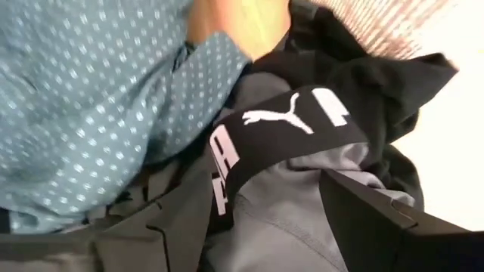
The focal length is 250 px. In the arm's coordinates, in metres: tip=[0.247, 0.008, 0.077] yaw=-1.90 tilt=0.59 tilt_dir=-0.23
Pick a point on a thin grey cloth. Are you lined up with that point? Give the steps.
Thin grey cloth: pixel (287, 204)
Where the gripper would land: (271, 176)
Gap right in the picture: about 0.007 m
Gap up in the picture: about -0.012 m
Picture right, in the arm's axes = (cos(yaw), sin(yaw)) = (cos(-1.90), sin(-1.90)) = (-0.323, -0.946)
Picture up, in the arm's axes = (-sin(yaw), cos(yaw)) = (0.946, -0.323)
Move = gap right * picture right + gap up * picture up = 0.007 * (-0.323, -0.946) + (-0.012) * (0.946, -0.323) = (-0.014, -0.003) m
New position = tip + move = (0.247, 0.008) + (-0.014, -0.003) = (0.233, 0.005) m
Distance to move = sqrt((-0.014)^2 + (-0.003)^2) = 0.014 m
Lined up (within 0.02 m)? 0.014 < 0.02, so yes
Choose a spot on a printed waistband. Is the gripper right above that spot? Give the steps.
Printed waistband: pixel (280, 125)
Where the gripper would land: (271, 176)
Gap right in the picture: about 0.004 m
Gap up in the picture: about 0.025 m
Picture right, in the arm's axes = (cos(yaw), sin(yaw)) = (cos(-1.90), sin(-1.90)) = (-0.323, -0.946)
Picture up, in the arm's axes = (-sin(yaw), cos(yaw)) = (0.946, -0.323)
Move = gap right * picture right + gap up * picture up = 0.004 * (-0.323, -0.946) + 0.025 * (0.946, -0.323) = (0.022, -0.012) m
New position = tip + move = (0.247, 0.008) + (0.022, -0.012) = (0.269, -0.004) m
Distance to move = sqrt(0.022^2 + (-0.012)^2) = 0.025 m
Lined up (within 0.02 m)? 0.025 >= 0.02, so no
